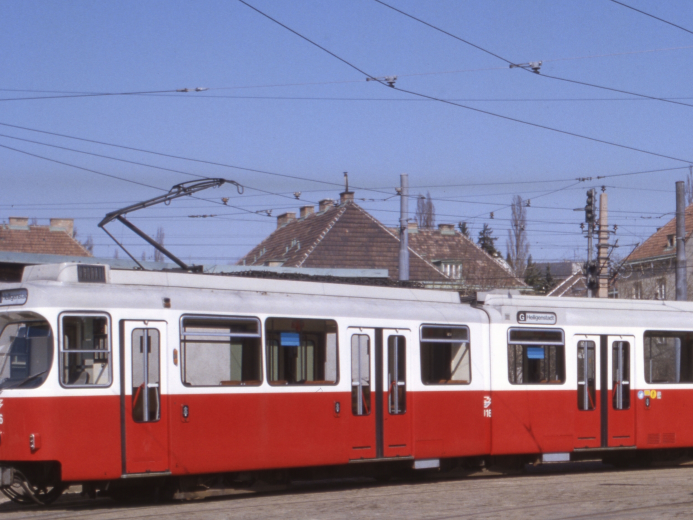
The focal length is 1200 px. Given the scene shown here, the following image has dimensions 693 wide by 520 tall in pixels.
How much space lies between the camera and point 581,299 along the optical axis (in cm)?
2052

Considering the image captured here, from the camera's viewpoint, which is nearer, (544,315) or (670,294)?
(544,315)

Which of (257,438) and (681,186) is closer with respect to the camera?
(257,438)

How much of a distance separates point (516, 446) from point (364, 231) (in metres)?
38.5

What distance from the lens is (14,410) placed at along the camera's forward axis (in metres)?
14.4

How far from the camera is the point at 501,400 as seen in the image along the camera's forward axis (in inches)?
745

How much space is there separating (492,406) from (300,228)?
41148 millimetres

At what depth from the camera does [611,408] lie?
2020cm

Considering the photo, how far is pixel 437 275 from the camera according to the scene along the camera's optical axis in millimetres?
56380

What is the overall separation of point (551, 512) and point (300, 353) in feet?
14.6

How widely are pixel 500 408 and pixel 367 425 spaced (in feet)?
8.89

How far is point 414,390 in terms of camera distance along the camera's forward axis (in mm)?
17868

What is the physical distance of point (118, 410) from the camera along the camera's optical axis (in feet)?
48.3

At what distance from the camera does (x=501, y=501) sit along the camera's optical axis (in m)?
15.1

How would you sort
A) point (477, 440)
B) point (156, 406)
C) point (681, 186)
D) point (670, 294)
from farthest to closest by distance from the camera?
point (670, 294)
point (681, 186)
point (477, 440)
point (156, 406)

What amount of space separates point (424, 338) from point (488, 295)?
183 cm

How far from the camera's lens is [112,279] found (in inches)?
603

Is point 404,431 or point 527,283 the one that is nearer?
point 404,431

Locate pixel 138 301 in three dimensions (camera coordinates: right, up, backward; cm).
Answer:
(-257, -51, -1504)

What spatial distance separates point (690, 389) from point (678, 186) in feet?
44.8

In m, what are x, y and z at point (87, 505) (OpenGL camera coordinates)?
(-3.37, -3.19, -15.72)

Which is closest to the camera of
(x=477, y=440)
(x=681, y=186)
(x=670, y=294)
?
(x=477, y=440)

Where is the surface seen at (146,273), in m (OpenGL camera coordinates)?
(-2.54, -0.18, -15.45)
